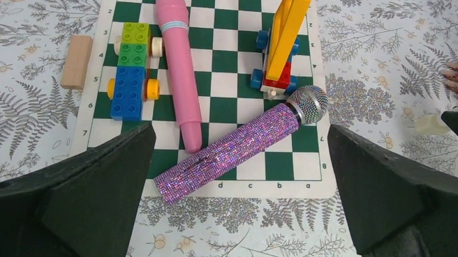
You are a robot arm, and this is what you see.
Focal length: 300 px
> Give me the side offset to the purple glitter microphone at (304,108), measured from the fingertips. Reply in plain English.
Roughly 3.1 inches right.
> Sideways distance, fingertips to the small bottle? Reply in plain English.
10.6 inches right or so.
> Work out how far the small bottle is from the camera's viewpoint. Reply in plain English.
Depth: 16.8 inches.
